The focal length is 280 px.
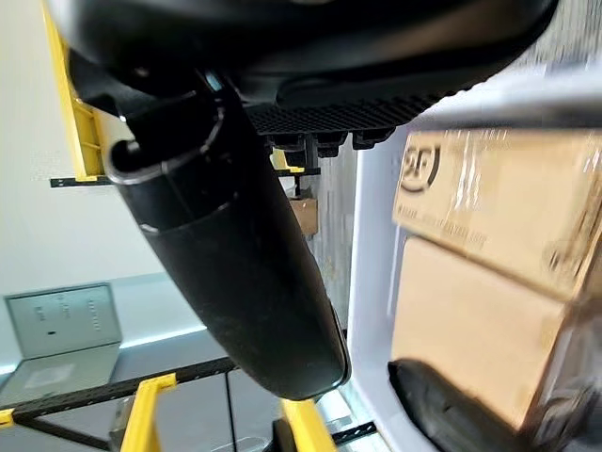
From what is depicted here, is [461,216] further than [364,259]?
No

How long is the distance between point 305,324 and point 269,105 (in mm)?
50

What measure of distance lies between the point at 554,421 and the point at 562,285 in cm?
19.0

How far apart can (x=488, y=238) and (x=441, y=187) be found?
0.288 ft

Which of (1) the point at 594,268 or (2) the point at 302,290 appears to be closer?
(2) the point at 302,290

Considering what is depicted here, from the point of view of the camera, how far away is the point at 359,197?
476 millimetres

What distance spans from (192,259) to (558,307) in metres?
0.329

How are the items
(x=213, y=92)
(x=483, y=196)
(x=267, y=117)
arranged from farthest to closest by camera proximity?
(x=483, y=196) → (x=267, y=117) → (x=213, y=92)

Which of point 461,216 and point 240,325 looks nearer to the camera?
point 240,325

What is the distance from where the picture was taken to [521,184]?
0.274 m

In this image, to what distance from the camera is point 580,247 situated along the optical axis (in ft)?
0.765

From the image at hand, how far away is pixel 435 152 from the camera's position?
368 mm

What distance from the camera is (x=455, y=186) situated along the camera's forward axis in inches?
13.63

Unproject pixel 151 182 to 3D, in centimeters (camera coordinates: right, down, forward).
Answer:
(-2.4, -0.8, 4.6)

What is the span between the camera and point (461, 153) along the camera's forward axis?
1.098 ft

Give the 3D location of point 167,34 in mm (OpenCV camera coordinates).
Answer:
(-18, -28, 40)

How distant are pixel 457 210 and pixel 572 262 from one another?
12.5 centimetres

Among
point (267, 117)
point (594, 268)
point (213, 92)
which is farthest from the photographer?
point (594, 268)

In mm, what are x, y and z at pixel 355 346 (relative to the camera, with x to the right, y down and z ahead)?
(105, 214, 545)

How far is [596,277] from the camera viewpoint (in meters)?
0.227

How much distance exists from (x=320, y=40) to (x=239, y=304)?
0.051 m

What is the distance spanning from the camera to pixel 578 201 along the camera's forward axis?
0.232 m

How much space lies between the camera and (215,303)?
2.38 inches
